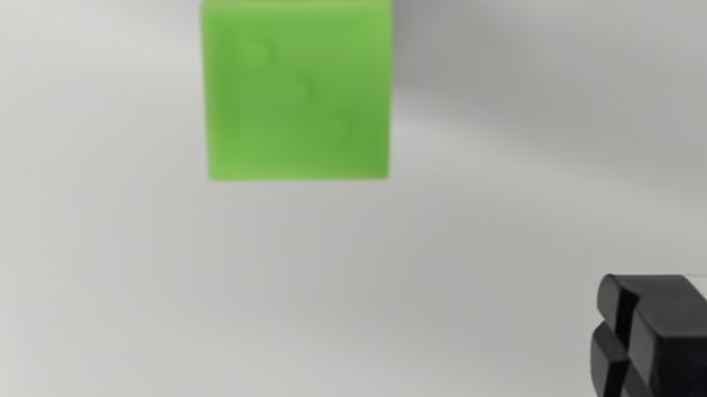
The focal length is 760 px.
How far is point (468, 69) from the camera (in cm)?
32.3
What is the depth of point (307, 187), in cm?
33.9
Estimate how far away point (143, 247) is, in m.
0.347
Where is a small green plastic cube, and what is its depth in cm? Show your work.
Location: (295, 42)
Endpoints: (205, 77), (390, 75)
Apparent span = sqrt((390 - 205)^2 + (77 - 75)^2) = 185 px
Actual span: about 5.2 cm
Distance from the camera = focal length * actual span / apparent span = 760 * 5.2 / 185 = 21.4 cm
